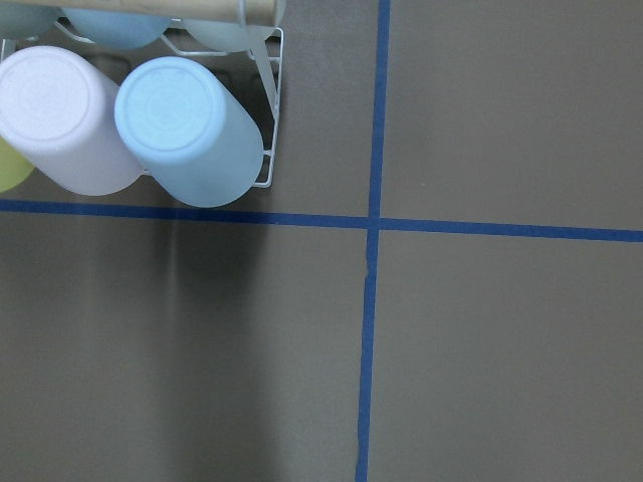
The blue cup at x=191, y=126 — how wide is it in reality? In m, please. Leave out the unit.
0.060

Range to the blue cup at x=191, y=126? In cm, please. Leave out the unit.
23.1

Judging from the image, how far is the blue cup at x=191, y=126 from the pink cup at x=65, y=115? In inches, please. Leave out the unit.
2.5

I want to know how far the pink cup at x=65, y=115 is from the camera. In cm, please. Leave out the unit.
23.3

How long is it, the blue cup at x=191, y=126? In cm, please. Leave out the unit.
9.6

